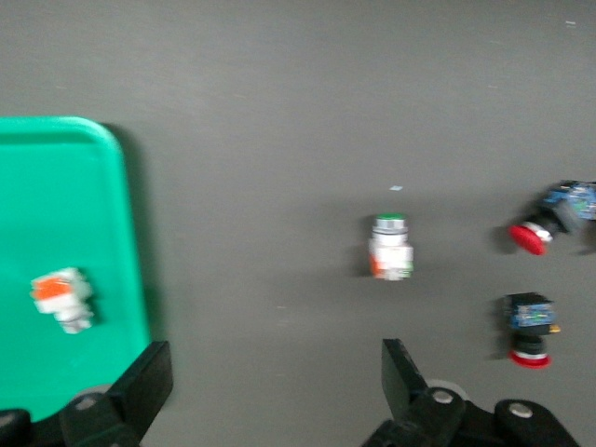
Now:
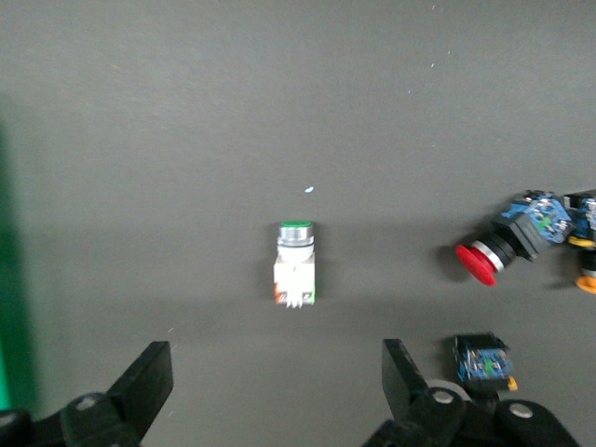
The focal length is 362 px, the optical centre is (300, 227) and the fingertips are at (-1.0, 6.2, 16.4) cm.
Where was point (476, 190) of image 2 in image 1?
[525, 181]
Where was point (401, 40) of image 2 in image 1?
[467, 68]
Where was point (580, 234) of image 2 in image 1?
out of view
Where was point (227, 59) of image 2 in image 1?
[331, 87]
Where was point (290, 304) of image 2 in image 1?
[387, 278]
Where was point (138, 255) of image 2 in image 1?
[255, 248]
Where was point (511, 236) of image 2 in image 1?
[553, 216]
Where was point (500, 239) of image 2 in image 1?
[545, 219]
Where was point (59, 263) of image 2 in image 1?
[189, 258]
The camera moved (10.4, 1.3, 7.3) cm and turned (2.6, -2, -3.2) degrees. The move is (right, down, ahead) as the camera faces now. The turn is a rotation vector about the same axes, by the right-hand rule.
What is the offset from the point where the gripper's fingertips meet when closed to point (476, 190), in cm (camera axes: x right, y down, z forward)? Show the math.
Same point in image 1: (525, 181)
Lens distortion: small
Without the rotation = (525, 181) rotated by (-2.6, 2, 3.2) degrees = (544, 210)
Parallax in x = 544 - 476 = 68 px
Pixels from centre = 544 - 300 = 244 px
Depth = (focal length * move right - pixels from centre * move ahead) / parallax = (362 * 10.4 - 244 * 7.3) / 68 = (3764.8 - 1781.2) / 68 = 1983.6 / 68 = 29.2 cm
Right of the camera = (x - centre x) * depth / focal length = (476 - 300) * 29.2 / 362 = 14.2 cm
Down from the camera = (y - centre y) * depth / focal length = (190 - 227) * 29.2 / 362 = -3.0 cm
From the fingertips = (right, down, depth) - fingertips = (14.2, -3.0, 29.2) - (-1.0, 6.2, 16.4) = (15.2, -9.2, 12.8) cm
Between the fingers? no
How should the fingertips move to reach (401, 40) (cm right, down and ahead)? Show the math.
Same point in image 1: (467, 68)
Lens distortion: small
Without the rotation = (467, 68) rotated by (-2.6, 2, 3.2) degrees = (488, 95)
Parallax in x = 488 - 401 = 87 px
Pixels from centre = 488 - 300 = 188 px
Depth = (focal length * move right - pixels from centre * move ahead) / parallax = (362 * 10.4 - 188 * 7.3) / 87 = (3764.8 - 1372.4) / 87 = 2392.4 / 87 = 27.5 cm
Right of the camera = (x - centre x) * depth / focal length = (401 - 300) * 27.5 / 362 = 7.7 cm
Down from the camera = (y - centre y) * depth / focal length = (40 - 227) * 27.5 / 362 = -14.2 cm
From the fingertips = (right, down, depth) - fingertips = (7.7, -14.2, 27.5) - (-1.0, 6.2, 16.4) = (8.7, -20.4, 11.1) cm
Between the fingers? no
